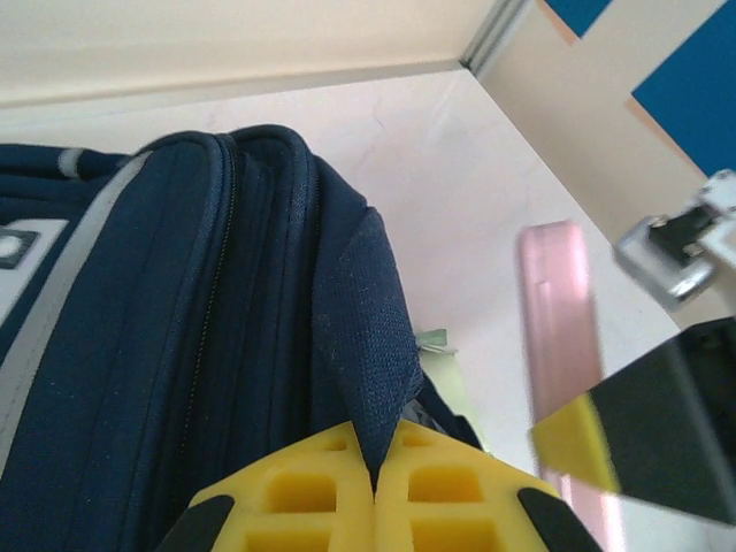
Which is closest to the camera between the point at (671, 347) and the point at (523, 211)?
The point at (671, 347).
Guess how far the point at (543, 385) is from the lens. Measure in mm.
About 202 mm.
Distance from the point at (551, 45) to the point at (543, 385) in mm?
About 669 mm.
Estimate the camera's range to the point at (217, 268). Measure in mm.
About 132 mm.
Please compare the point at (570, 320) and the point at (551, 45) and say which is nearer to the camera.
The point at (570, 320).
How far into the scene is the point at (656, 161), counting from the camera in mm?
About 633 mm.
